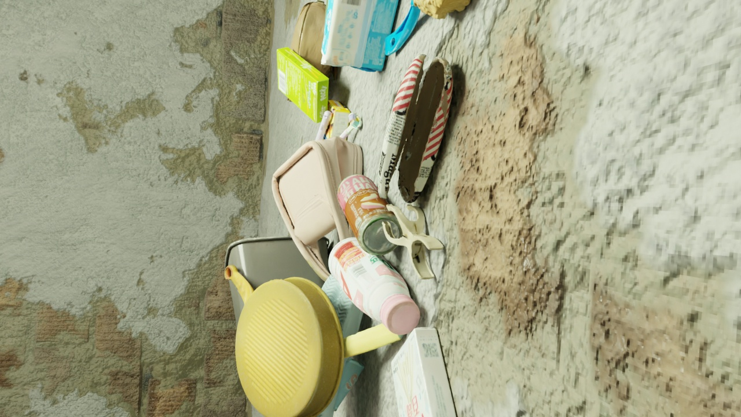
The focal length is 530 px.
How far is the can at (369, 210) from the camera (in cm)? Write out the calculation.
Edges: (347, 176), (390, 252)
Real span ~ 11.4 cm
Span in pixels = sqrt((390 - 347)**2 + (252 - 176)**2) = 87 px
Distance = focal length * real span / span in pixels = 530 * 11.4 / 87 = 69.4 cm
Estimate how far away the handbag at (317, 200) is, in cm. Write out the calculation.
Edges: (343, 138), (320, 277)
Real span ~ 23.3 cm
Span in pixels = sqrt((343 - 320)**2 + (277 - 138)**2) = 141 px
Distance = focal length * real span / span in pixels = 530 * 23.3 / 141 = 87.6 cm
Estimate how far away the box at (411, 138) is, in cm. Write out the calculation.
Edges: (441, 57), (404, 201)
Real span ~ 15.7 cm
Span in pixels = sqrt((441 - 404)**2 + (201 - 57)**2) = 149 px
Distance = focal length * real span / span in pixels = 530 * 15.7 / 149 = 55.8 cm
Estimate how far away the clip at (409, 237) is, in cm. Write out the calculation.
Edges: (383, 222), (432, 278)
Real span ~ 8.0 cm
Span in pixels = sqrt((432 - 383)**2 + (278 - 222)**2) = 74 px
Distance = focal length * real span / span in pixels = 530 * 8.0 / 74 = 57.3 cm
